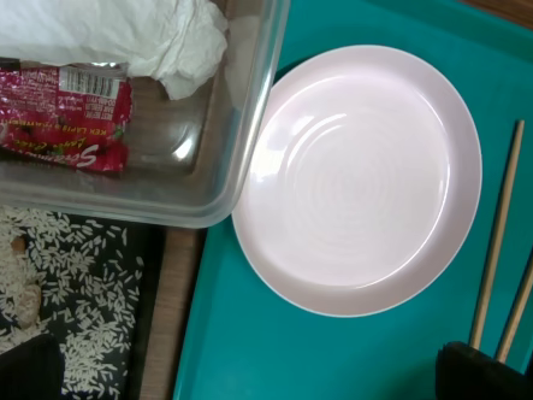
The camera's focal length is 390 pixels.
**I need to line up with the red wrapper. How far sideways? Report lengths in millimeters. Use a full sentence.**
The arm's lateral step to align the jaws with the red wrapper is 117 mm left.

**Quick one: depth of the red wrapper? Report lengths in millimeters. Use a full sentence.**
The range from the camera to the red wrapper is 224 mm.

